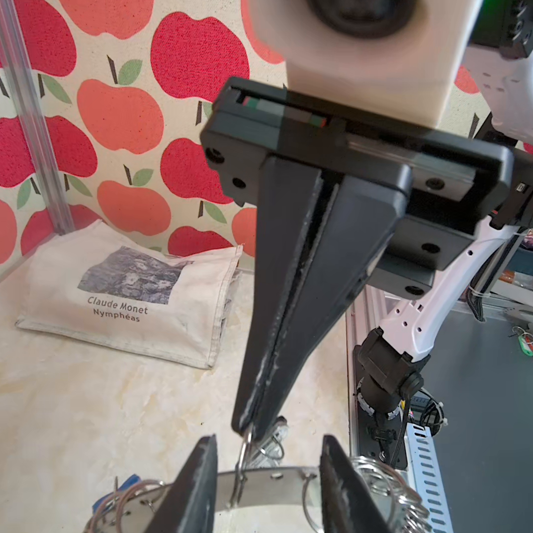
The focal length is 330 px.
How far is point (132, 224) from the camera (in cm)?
84.6
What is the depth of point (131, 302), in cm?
57.3
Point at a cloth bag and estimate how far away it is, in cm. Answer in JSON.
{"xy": [114, 295], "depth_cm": 57.9}
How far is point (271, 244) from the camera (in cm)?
10.4
